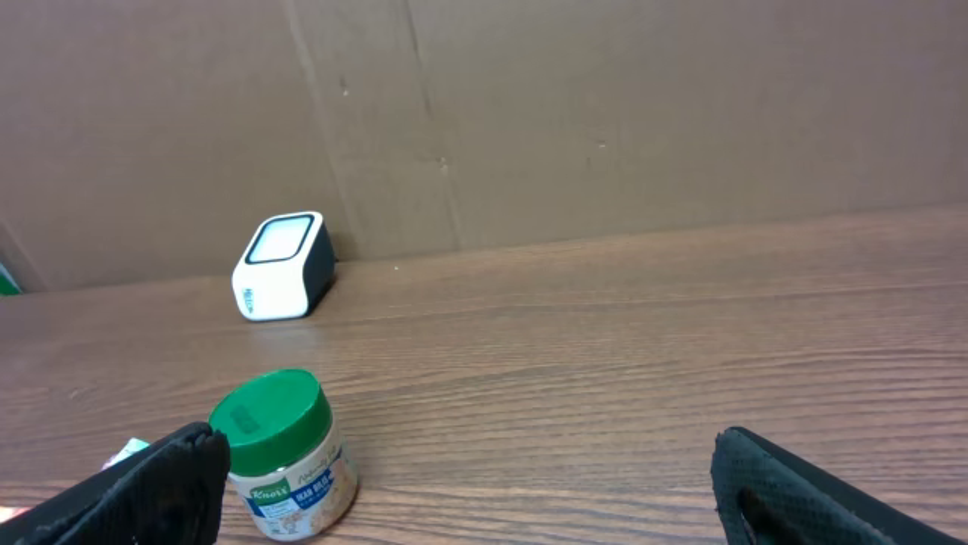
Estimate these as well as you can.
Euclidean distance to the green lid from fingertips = 0.224 m
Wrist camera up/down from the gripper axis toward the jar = down
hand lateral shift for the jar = left by 0.105 m
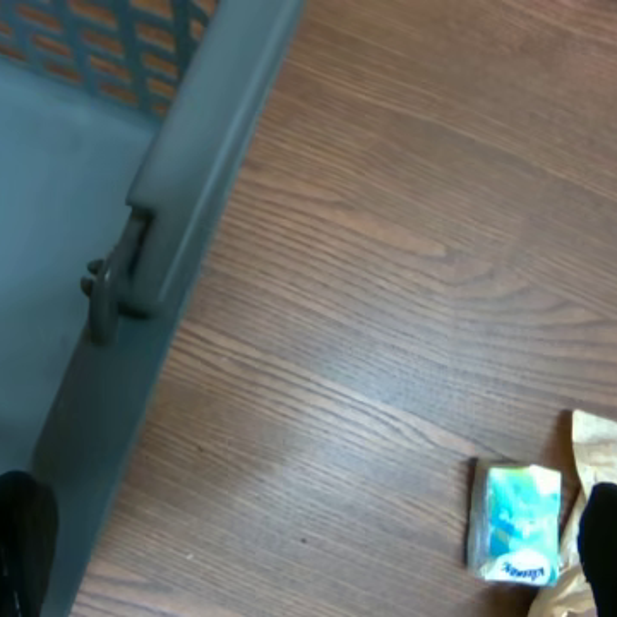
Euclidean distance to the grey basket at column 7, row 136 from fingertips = 0.351 m
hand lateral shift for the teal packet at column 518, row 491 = right by 0.132 m
